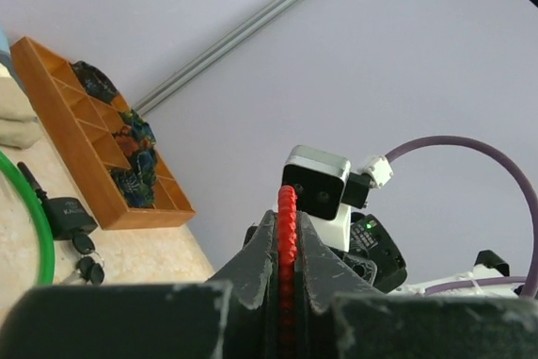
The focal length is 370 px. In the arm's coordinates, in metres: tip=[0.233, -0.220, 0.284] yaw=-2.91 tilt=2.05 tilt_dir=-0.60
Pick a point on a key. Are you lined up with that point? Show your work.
Key: at (81, 272)
Where the gripper would land if lowered straight down: below the picture
Offset right in the picture ≈ -0.072 m
Offset up in the picture ≈ 0.275 m
Picture right, in the arm's axes = (cos(yaw), sin(yaw)) = (cos(-2.91), sin(-2.91)) = (-0.973, -0.230)
Picture up, in the arm's axes = (-sin(yaw), cos(yaw)) = (0.230, -0.973)
Move = offset right × picture right + offset up × picture up = -0.072 × (-0.973, -0.230) + 0.275 × (0.230, -0.973) = (0.133, -0.251) m
Target = tip + move = (0.233, -0.220) + (0.133, -0.251) = (0.366, -0.471) m
Length of the move = √(0.133² + (-0.251)²) = 0.284 m
Lined up (within 0.02 m)? 0.284 ≥ 0.02, so no
